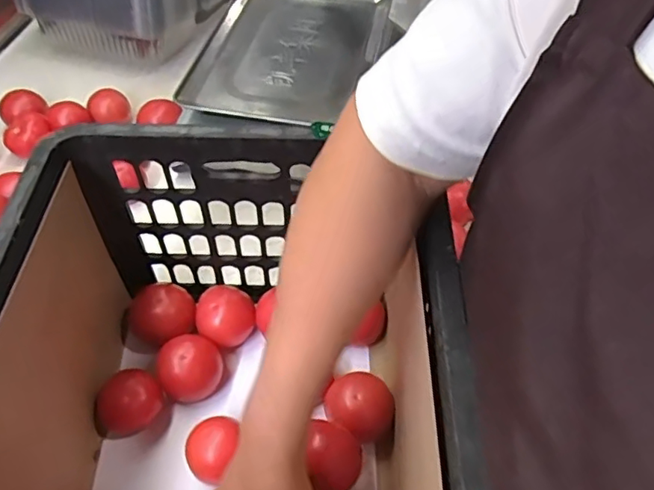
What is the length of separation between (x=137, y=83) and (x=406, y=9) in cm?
54.4

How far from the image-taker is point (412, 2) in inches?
44.00

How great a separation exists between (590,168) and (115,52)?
3.014 ft

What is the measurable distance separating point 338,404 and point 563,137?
381mm

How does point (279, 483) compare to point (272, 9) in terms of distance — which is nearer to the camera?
point (279, 483)

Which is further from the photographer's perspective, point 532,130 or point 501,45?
point 501,45

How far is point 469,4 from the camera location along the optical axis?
30.0cm

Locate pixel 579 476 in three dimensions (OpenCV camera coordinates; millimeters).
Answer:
(96, 89, 222)

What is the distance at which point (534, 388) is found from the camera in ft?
0.844

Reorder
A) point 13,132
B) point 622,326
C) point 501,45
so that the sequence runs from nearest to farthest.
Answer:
1. point 622,326
2. point 501,45
3. point 13,132

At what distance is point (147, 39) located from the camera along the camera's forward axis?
888 millimetres

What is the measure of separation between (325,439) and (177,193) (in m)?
0.270

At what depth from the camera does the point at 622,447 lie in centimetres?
20.1

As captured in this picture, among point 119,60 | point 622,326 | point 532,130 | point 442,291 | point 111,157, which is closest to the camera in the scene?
point 622,326

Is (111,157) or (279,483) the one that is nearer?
(279,483)

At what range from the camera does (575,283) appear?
223 millimetres

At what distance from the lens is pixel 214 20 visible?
106.3 cm

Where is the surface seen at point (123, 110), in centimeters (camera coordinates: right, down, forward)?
(-31.0, -20.5, 84.1)

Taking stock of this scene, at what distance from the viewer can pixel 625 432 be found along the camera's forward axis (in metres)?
0.200

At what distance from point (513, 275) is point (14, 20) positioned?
3.361 feet

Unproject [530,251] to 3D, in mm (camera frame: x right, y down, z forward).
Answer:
(88, 3, 252)

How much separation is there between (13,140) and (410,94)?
0.690 m

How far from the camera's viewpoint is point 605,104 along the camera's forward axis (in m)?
0.214
